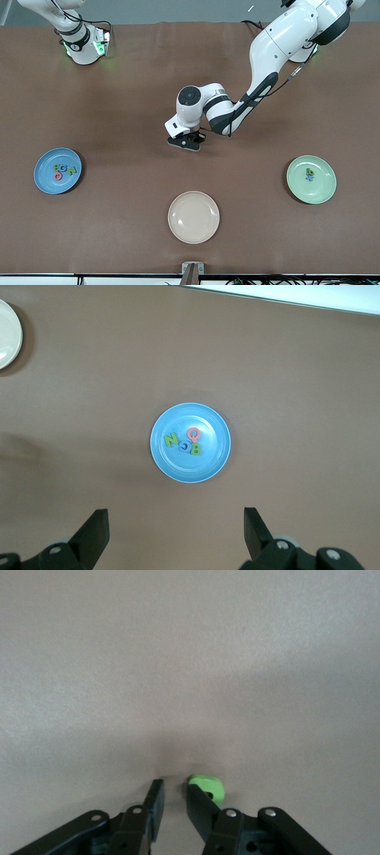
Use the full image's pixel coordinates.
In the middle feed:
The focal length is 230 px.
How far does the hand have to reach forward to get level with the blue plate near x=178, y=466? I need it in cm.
40.9
